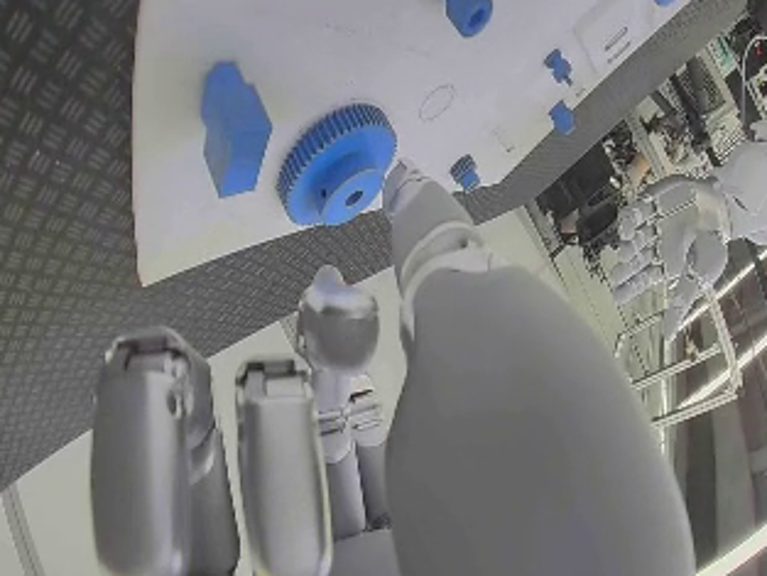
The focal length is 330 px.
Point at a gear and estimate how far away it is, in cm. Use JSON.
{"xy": [336, 167], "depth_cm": 13.3}
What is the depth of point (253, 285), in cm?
20.9
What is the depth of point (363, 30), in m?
0.096
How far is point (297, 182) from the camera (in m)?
0.128
